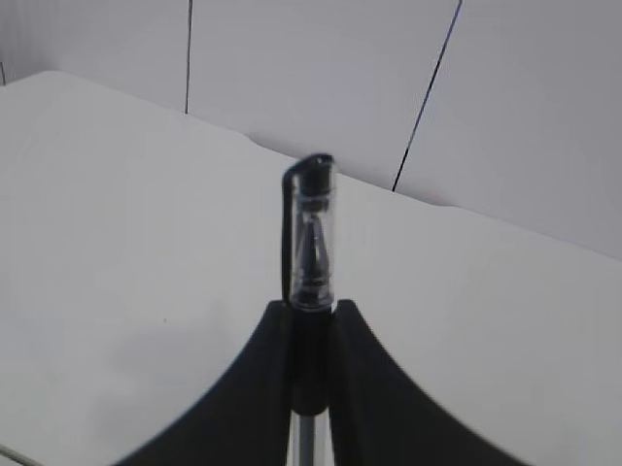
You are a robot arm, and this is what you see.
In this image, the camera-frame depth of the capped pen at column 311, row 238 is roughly 0.106 meters.
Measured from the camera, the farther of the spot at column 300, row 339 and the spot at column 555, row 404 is the spot at column 555, row 404.
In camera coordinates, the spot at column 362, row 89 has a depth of 0.735 meters.
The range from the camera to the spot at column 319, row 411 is 0.115 meters.
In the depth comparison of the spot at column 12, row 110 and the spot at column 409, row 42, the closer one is the spot at column 409, row 42.
